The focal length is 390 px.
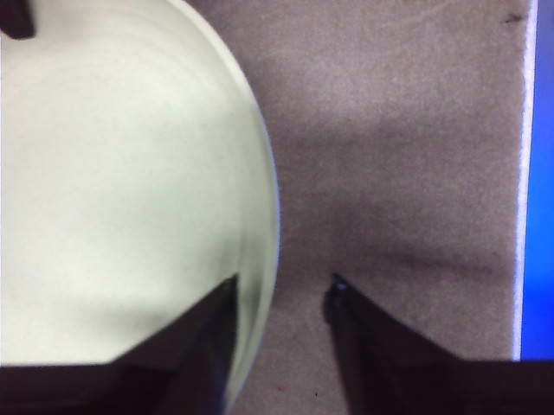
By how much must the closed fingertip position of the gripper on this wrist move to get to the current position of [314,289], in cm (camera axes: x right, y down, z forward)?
(2.3, 3.2, 15.3)

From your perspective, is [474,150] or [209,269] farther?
[474,150]

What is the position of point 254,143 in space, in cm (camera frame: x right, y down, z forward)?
(-1.1, -2.3, 14.1)

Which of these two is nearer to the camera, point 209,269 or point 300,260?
point 209,269

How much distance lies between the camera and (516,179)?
8.51 inches

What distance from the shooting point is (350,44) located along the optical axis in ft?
0.912

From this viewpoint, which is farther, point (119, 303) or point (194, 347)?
point (119, 303)

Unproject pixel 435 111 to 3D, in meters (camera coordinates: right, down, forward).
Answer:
(0.093, -0.060, 0.242)

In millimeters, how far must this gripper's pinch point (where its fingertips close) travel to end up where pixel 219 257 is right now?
35

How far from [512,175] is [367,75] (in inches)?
4.42

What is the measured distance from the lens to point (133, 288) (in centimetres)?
16.6

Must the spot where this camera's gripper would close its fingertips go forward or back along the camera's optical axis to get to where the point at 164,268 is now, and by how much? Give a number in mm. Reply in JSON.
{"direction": "forward", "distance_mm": 31}

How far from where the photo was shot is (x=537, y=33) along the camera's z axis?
0.215 metres

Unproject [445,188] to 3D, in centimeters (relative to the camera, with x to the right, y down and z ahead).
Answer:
(9.7, -1.2, 23.7)

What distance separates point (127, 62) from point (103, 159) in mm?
42

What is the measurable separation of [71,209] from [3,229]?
33mm

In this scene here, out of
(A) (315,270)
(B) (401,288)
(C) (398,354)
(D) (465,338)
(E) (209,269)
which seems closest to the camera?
(C) (398,354)

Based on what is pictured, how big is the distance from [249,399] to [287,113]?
9.06 inches

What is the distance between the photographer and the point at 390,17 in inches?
10.31

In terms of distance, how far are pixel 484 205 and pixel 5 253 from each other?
0.794 ft

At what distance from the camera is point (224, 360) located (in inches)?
4.31

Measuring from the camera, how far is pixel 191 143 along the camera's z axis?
0.161 meters

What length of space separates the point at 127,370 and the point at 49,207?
13.8 cm

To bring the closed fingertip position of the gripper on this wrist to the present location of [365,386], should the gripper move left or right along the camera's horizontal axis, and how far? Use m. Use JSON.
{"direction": "right", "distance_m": 0.020}

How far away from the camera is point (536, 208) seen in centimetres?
21.3

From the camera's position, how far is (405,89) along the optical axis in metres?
0.253

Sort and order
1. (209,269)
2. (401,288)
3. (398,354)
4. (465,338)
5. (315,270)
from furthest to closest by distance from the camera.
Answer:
(315,270) > (401,288) > (465,338) > (209,269) > (398,354)
